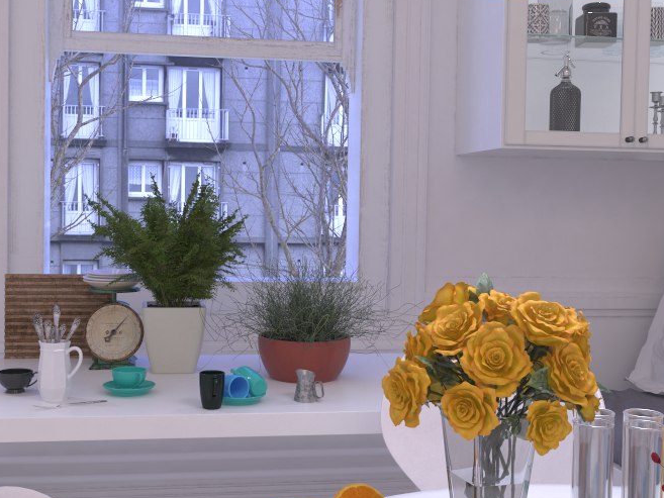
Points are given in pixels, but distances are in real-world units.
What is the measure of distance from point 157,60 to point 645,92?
4036mm

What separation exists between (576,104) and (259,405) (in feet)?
4.47

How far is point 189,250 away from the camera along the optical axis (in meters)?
2.29

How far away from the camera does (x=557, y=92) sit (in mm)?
2659

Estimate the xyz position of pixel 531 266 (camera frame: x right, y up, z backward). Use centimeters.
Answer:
(67, -6, -309)

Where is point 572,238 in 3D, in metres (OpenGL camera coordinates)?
(0.82, 0.04, -3.12)

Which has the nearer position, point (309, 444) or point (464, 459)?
point (464, 459)

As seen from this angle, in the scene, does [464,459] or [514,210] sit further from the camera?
[514,210]

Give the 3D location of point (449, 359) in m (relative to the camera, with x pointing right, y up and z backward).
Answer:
(0.14, -0.13, -1.06)

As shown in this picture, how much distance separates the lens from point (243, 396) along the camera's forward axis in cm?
197

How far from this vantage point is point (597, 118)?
8.82ft

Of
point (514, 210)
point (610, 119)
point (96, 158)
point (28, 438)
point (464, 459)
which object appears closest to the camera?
point (464, 459)

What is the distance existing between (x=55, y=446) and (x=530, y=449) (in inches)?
82.5

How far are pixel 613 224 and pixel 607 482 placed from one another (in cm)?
223

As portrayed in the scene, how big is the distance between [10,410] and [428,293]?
60.3 inches

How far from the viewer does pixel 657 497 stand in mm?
1038

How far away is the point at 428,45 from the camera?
9.71 feet

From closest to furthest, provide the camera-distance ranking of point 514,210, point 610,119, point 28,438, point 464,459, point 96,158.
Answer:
point 464,459 < point 28,438 < point 610,119 < point 514,210 < point 96,158

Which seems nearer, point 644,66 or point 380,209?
point 644,66

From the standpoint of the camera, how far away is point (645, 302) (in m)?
3.16

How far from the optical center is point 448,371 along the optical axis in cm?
107

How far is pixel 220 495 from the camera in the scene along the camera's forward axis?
2.89 meters

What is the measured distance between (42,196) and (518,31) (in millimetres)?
1531
